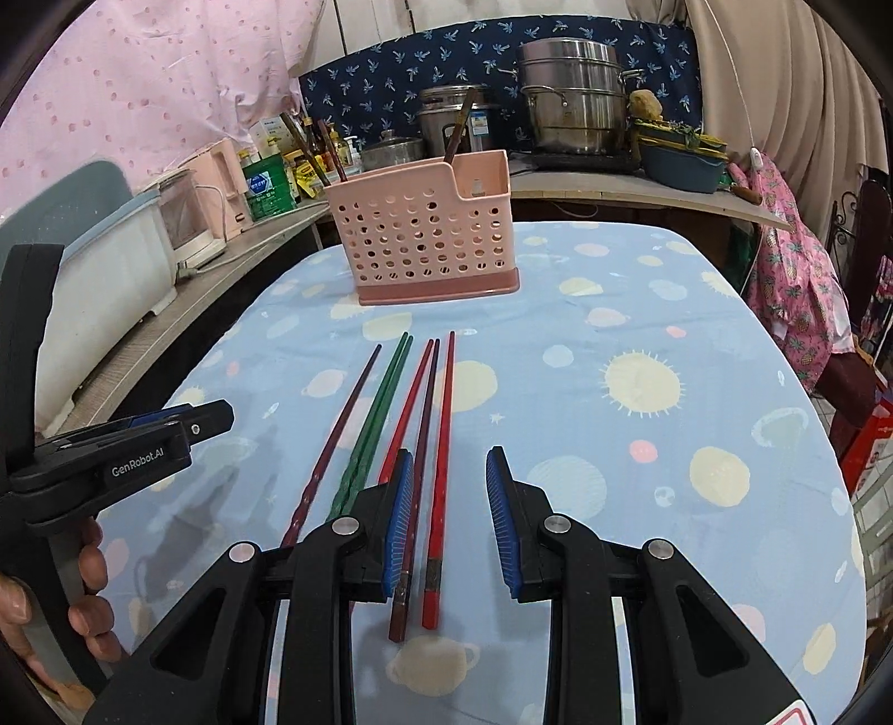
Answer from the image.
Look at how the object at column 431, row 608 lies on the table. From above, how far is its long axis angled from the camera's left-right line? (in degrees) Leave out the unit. 83
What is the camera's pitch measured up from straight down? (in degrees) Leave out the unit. 51
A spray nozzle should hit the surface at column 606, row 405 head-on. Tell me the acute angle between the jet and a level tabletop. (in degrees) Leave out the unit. 90
